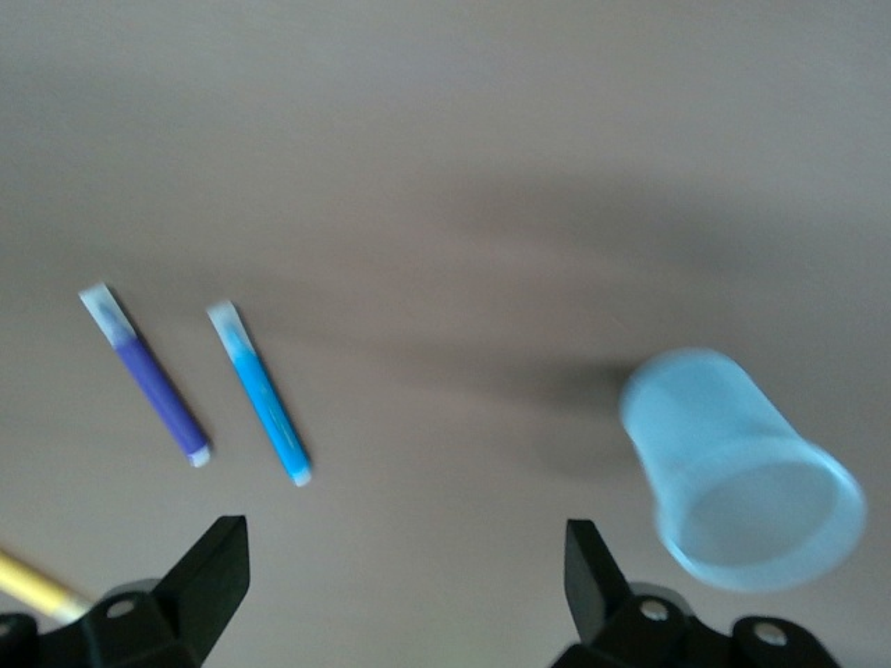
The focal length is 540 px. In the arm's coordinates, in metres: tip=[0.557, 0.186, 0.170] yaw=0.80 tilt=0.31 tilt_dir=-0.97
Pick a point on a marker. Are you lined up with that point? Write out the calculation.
Marker: pixel (137, 358)
Spot straight below the gripper: (444, 319)
Error right in the picture ≈ -0.191 m
Error up in the picture ≈ -0.024 m
Picture right, in the arm's axes = (cos(yaw), sin(yaw)) = (cos(0.80), sin(0.80)) = (0.697, 0.717)
Picture up, in the arm's axes = (-sin(yaw), cos(yaw)) = (-0.717, 0.697)
Move = error right × picture right + error up × picture up = -0.191 × (0.697, 0.717) + (-0.024) × (-0.717, 0.697) = (-0.116, -0.154) m
Goal = tip + move = (0.557, 0.186) + (-0.116, -0.154) = (0.441, 0.032) m
Distance to move = √((-0.116)² + (-0.154)²) = 0.193 m
Lined up (within 0.02 m)? 0.193 ≥ 0.02, so no
